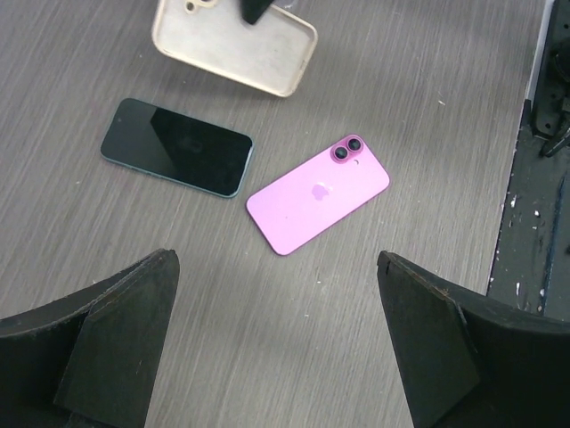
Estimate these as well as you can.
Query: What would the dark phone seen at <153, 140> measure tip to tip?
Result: 14.4 centimetres.
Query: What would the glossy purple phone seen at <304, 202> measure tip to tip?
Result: 14.5 centimetres.
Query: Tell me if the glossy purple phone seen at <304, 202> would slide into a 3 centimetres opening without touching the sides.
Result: No.
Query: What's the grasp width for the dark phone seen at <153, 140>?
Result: 6.8 centimetres.
